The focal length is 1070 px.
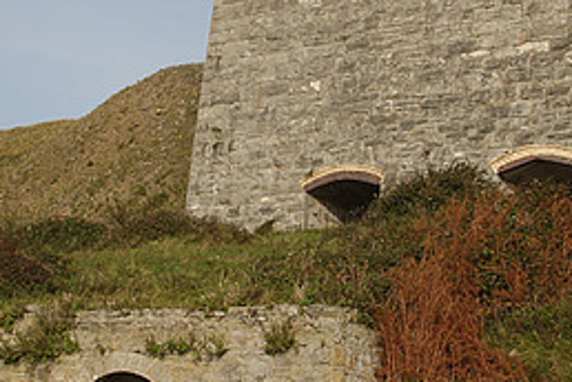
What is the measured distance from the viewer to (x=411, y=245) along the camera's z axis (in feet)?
48.0

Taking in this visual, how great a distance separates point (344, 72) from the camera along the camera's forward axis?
21176 mm

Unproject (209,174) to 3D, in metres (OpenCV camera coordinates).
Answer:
(-1.57, -0.35, 21.84)

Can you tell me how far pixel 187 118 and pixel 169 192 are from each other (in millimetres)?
4066

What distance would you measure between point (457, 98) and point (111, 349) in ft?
31.2

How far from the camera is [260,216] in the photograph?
69.1ft

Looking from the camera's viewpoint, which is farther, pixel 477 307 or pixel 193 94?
pixel 193 94

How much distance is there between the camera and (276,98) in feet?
71.3

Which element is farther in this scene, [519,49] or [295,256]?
[519,49]

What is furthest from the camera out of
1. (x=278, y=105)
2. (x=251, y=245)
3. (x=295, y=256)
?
(x=278, y=105)

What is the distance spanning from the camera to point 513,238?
565 inches

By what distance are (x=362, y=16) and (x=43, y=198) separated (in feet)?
31.8

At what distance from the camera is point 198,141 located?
73.0 ft

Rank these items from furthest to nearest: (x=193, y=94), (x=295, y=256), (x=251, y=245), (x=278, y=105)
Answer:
1. (x=193, y=94)
2. (x=278, y=105)
3. (x=251, y=245)
4. (x=295, y=256)

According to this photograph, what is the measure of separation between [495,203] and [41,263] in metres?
6.75

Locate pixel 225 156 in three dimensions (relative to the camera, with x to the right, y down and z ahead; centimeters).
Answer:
(-125, -71, 2182)

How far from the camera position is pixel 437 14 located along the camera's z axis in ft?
67.7

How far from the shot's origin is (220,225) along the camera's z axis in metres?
20.7

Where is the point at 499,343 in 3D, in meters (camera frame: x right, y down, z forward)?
(2.57, 1.82, 13.16)

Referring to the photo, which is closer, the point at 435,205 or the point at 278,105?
the point at 435,205

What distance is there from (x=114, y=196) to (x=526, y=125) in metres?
9.88

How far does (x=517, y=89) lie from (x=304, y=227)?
473 centimetres

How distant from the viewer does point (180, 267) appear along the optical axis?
16.2m
